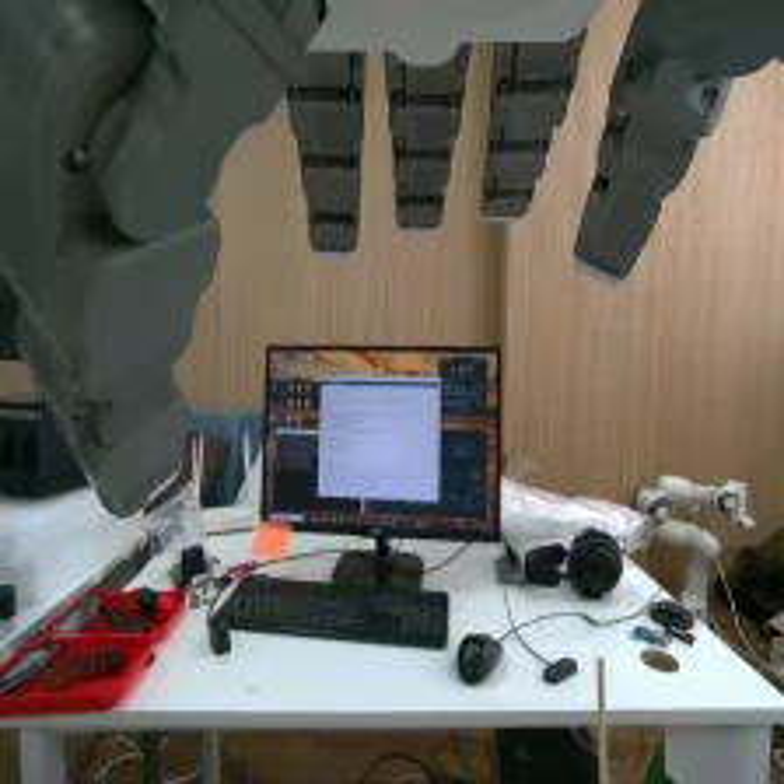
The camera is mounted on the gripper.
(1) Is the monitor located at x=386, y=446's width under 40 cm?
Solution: no
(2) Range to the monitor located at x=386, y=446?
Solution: around 107.2 cm
